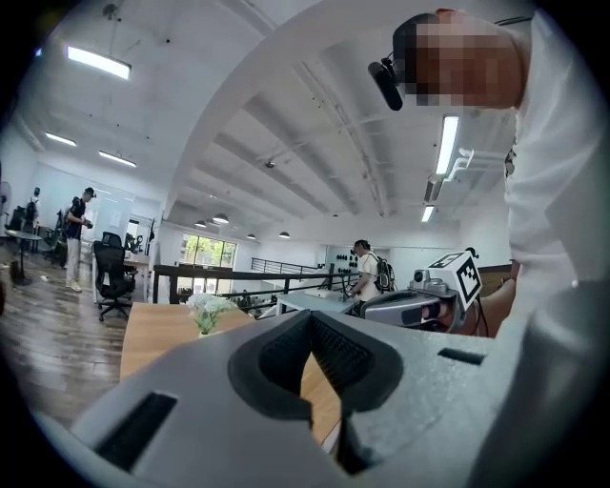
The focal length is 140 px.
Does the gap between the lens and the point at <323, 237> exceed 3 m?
yes

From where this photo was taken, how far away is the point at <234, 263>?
6.93 m

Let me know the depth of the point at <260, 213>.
6.52 m

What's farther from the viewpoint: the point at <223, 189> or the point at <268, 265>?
the point at <268, 265>

